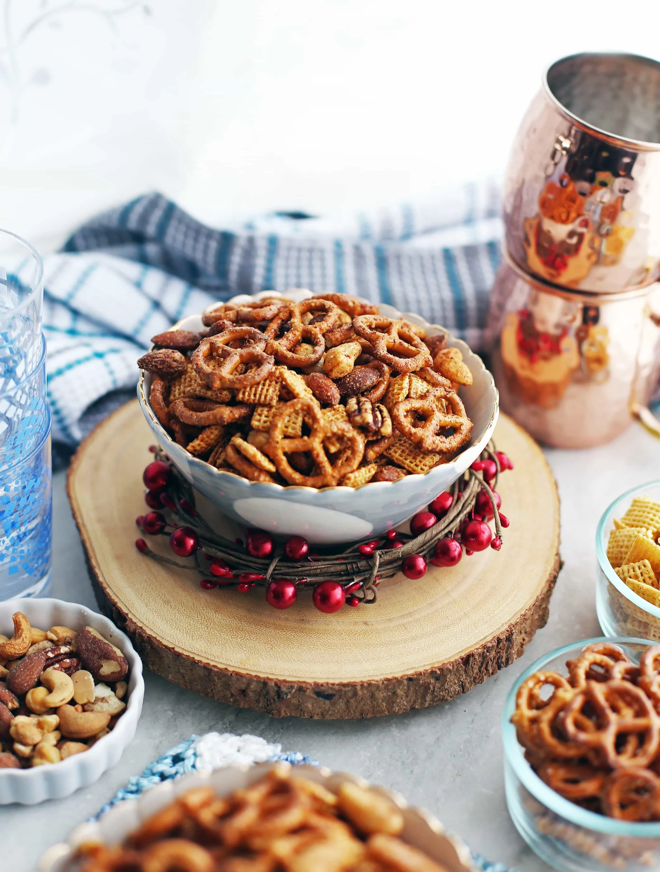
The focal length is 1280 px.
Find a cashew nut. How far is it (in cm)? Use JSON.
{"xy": [81, 722], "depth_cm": 54.9}
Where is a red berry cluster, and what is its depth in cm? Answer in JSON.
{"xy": [300, 546], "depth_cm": 59.3}
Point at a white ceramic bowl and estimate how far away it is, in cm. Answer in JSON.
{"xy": [334, 502], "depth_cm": 56.3}
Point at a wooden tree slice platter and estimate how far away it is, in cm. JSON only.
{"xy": [305, 638], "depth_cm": 59.0}
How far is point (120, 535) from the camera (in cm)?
64.3
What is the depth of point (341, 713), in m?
0.58
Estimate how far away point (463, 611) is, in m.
0.60
